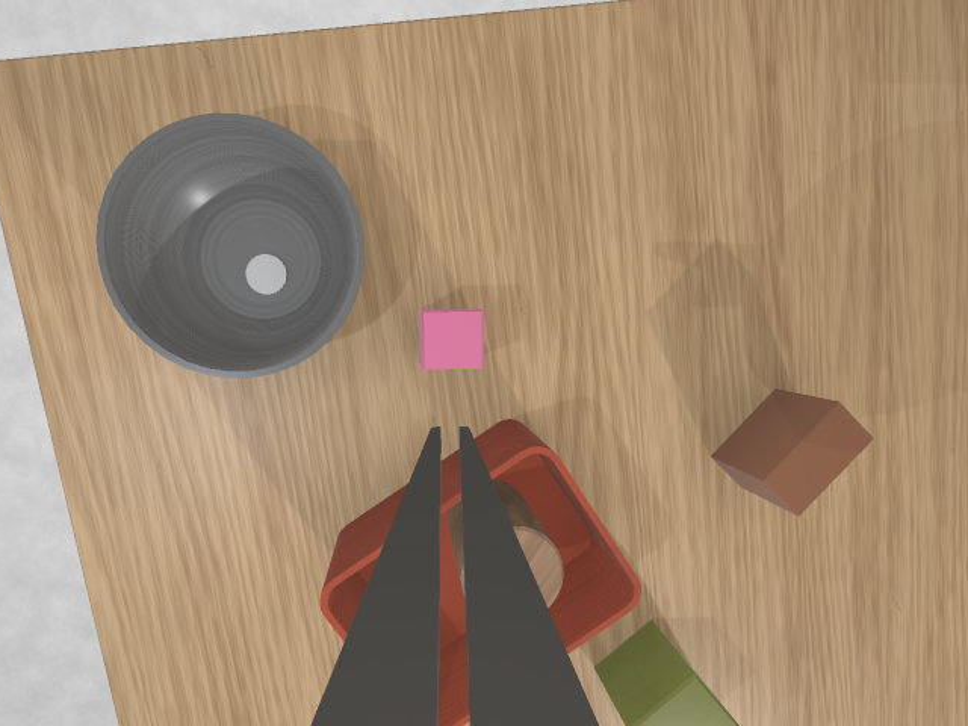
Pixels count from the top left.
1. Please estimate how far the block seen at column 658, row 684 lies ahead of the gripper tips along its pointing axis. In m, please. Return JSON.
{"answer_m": 0.053}
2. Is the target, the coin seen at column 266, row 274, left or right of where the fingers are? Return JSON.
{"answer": "left"}
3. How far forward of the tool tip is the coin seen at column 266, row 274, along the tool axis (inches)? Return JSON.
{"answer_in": 5.9}
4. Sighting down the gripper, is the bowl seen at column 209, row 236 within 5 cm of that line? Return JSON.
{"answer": false}
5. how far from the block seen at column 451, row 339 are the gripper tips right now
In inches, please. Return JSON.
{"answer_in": 4.7}
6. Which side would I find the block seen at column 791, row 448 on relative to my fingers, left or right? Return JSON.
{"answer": "right"}
